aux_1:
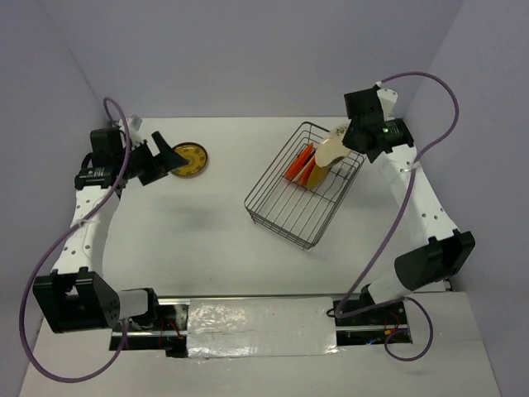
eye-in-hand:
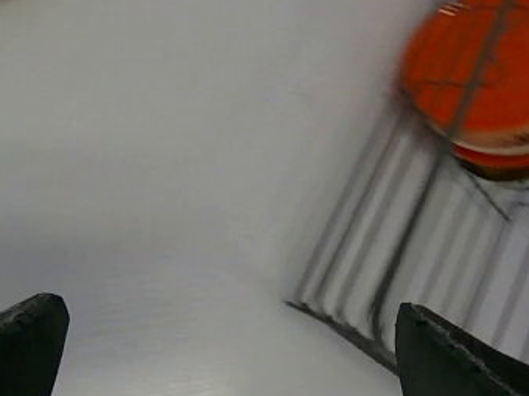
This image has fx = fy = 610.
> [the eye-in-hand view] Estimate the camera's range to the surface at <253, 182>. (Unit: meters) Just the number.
0.42
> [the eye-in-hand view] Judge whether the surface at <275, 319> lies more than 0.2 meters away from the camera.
Yes.
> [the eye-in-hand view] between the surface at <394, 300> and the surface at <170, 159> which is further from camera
surface at <394, 300>
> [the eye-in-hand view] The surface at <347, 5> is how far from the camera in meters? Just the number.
0.48
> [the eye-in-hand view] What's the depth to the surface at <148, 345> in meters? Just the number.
0.37
